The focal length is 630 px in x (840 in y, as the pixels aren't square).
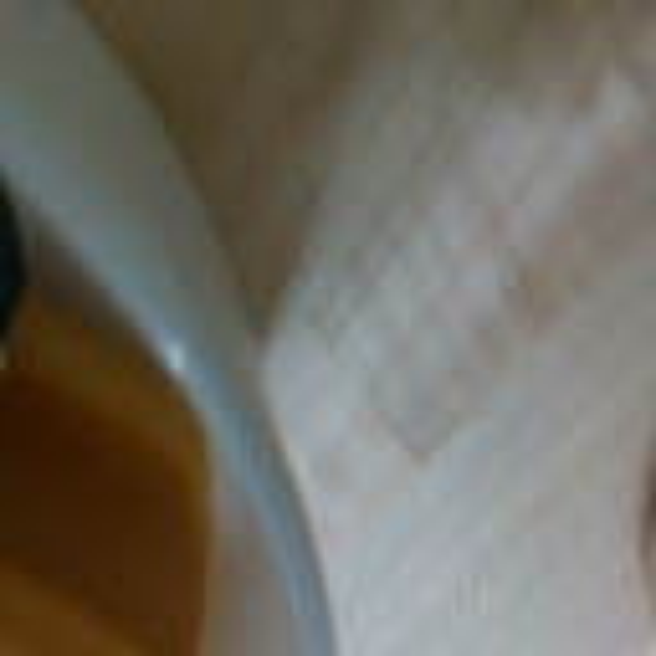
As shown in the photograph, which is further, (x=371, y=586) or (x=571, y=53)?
(x=371, y=586)

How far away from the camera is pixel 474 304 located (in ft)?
0.347

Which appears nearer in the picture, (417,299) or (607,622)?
(417,299)

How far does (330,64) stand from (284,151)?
0.011m

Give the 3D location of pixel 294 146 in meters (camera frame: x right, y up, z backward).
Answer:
(-0.005, 0.020, -0.092)

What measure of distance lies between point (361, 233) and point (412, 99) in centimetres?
1.7

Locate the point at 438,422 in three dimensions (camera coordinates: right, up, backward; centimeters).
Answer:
(2.0, -1.3, -11.6)

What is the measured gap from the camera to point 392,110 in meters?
0.091

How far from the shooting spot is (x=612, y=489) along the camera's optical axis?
12.6 centimetres

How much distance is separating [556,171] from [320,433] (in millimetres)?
51

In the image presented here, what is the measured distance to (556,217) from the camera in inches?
3.96

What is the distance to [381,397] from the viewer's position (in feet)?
0.367

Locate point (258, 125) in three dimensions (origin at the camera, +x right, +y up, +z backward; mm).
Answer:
(-10, 21, -91)

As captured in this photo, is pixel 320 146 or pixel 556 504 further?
pixel 556 504

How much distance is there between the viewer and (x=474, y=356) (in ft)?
0.362

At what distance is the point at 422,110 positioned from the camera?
9.2 centimetres

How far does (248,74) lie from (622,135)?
5.6cm

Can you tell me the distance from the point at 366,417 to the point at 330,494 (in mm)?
15

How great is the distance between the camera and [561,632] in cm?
14.4

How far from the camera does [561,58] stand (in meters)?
0.090

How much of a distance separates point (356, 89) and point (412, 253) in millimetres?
22
